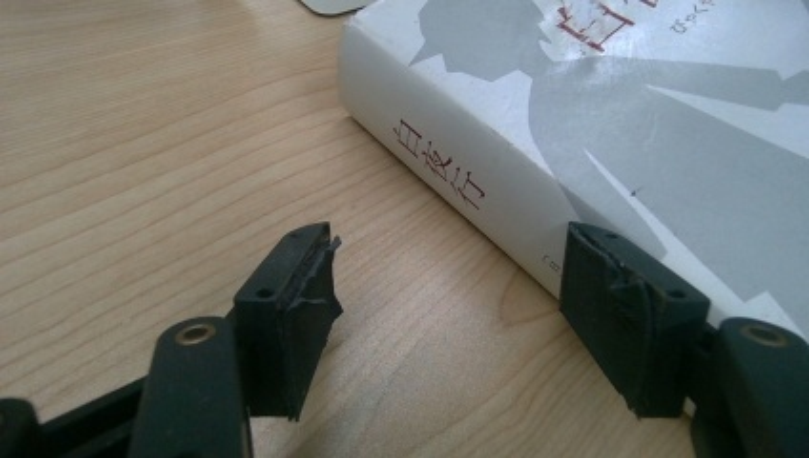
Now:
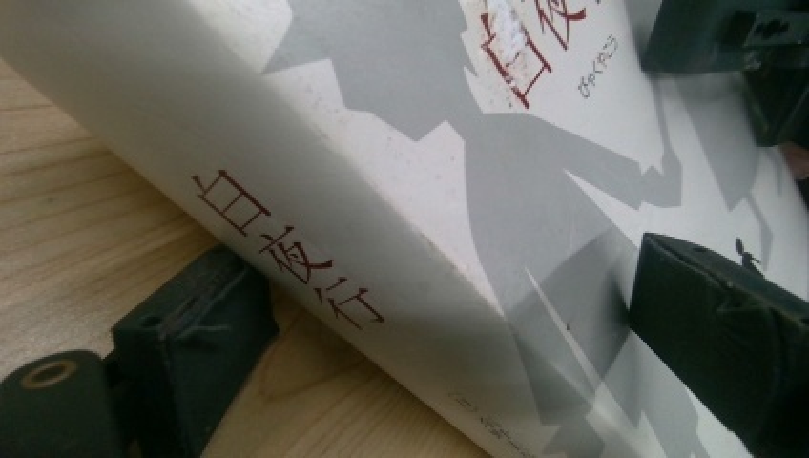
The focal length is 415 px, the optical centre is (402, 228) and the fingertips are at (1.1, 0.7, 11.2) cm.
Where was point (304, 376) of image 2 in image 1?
[533, 309]
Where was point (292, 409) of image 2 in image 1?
[528, 333]
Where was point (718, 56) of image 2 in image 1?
out of view
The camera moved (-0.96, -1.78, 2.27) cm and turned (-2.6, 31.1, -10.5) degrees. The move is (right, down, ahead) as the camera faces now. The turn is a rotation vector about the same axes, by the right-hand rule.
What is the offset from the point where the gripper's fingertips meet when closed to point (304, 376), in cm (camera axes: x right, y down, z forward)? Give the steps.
In image 1: (533, 309)
Lens distortion: small
Corrected for the turn = (533, 309) rotated by (2.6, -31.1, 10.5) degrees = (288, 290)
Parallax in y = 290 - 376 = -86 px
Pixels from centre = 290 - 228 = 62 px
Depth = (focal length * move down - pixels from centre * move ahead) / parallax = (415 * (-1.78) - 62 * 2.27) / (-86) = (-738.7 - 140.74) / (-86) = -879.44 / (-86) = 10.2 cm
Right of the camera = (x - centre x) * depth / focal length = (304 - 402) * 10.2 / 415 = -2.4 cm
Down from the camera = (y - centre y) * depth / focal length = (376 - 228) * 10.2 / 415 = 3.6 cm
Offset = (right, down, depth) - fingertips = (-2.4, 3.6, 10.2) - (1.1, 0.7, 11.2) = (-3.5, 2.9, -1.0) cm
Between the fingers? no
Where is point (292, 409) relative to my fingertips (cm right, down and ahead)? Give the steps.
In image 1: (528, 333)
Lens distortion: small
Corrected for the turn = (528, 333) rotated by (2.6, -31.1, 10.5) degrees = (278, 313)
Parallax in y = 313 - 409 = -96 px
Pixels from centre = 313 - 228 = 85 px
Depth = (focal length * move down - pixels from centre * move ahead) / parallax = (415 * (-1.78) - 85 * 2.27) / (-96) = (-738.7 - 192.95) / (-96) = -931.65 / (-96) = 9.7 cm
Right of the camera = (x - centre x) * depth / focal length = (292 - 402) * 9.7 / 415 = -2.6 cm
Down from the camera = (y - centre y) * depth / focal length = (409 - 228) * 9.7 / 415 = 4.2 cm
Offset = (right, down, depth) - fingertips = (-2.6, 4.2, 9.7) - (1.1, 0.7, 11.2) = (-3.7, 3.5, -1.5) cm
Between the fingers? no
